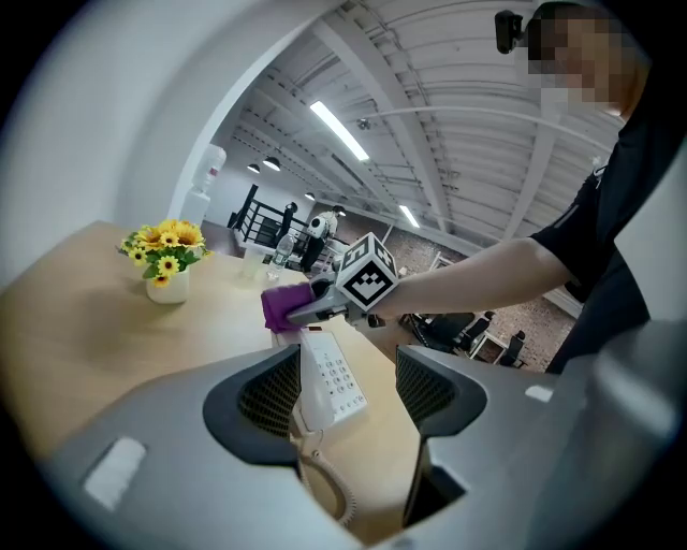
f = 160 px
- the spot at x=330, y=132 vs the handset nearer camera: handset
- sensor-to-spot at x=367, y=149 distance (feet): 9.5
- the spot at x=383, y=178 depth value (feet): 12.3
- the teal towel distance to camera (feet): No teal towel in this image
